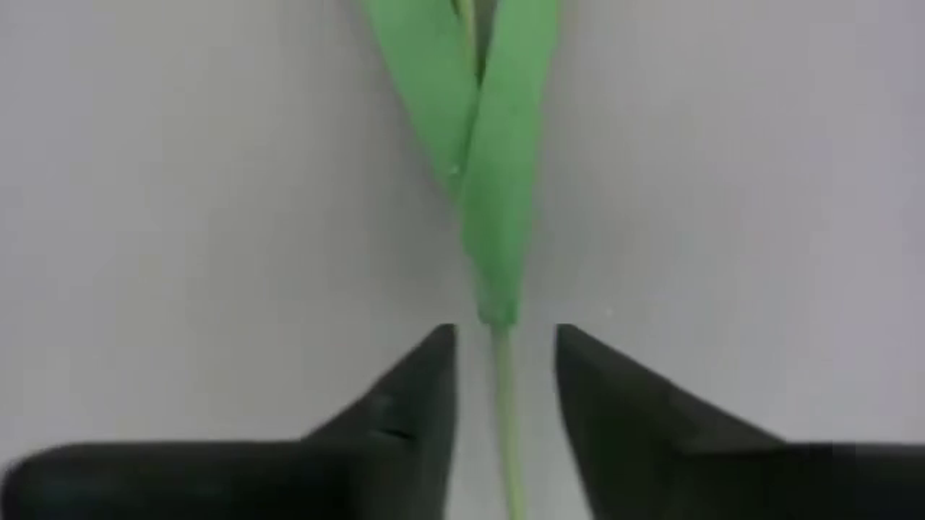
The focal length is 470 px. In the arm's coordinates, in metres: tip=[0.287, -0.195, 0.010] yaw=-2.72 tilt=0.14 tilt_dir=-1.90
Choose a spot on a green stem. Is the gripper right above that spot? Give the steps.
Green stem: at (506, 403)
Spot straight below the gripper: (504, 328)
Gap right in the picture ≈ 0.002 m
Gap up in the picture ≈ -0.023 m
Picture right, in the arm's axes = (cos(yaw), sin(yaw)) = (cos(-2.72), sin(-2.72)) = (-0.912, -0.409)
Picture up, in the arm's axes = (-sin(yaw), cos(yaw)) = (0.409, -0.912)
Move = gap right × picture right + gap up × picture up = 0.002 × (-0.912, -0.409) + (-0.023) × (0.409, -0.912) = (-0.011, 0.020) m
Goal = tip + move = (0.287, -0.195) + (-0.011, 0.020) = (0.276, -0.175) m
Distance to move = √((-0.011)² + 0.020²) = 0.023 m
Lined up (within 0.02 m)? 0.023 ≥ 0.02, so no
